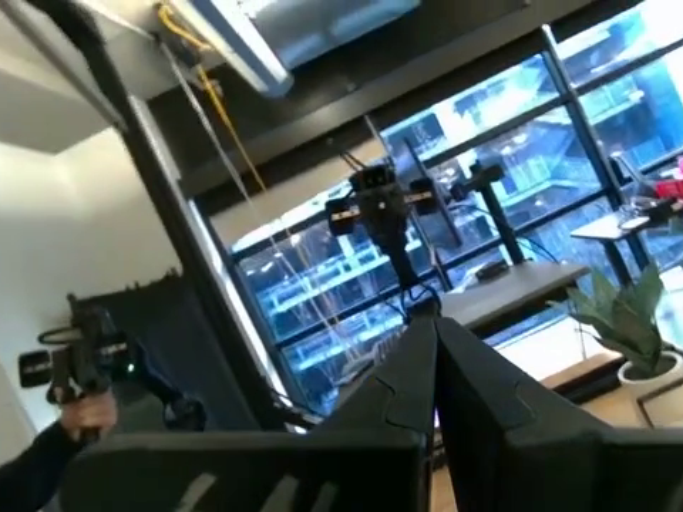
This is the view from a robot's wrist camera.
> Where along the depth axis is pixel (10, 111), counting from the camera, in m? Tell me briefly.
Roughly 3.09 m from the viewpoint.
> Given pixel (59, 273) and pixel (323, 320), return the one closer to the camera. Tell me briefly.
Should be pixel (59, 273).
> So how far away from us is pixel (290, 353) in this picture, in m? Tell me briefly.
Maybe 3.92 m.
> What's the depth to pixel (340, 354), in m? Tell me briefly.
Somewhere near 3.82 m.
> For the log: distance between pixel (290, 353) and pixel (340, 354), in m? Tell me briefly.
About 0.43 m apart.
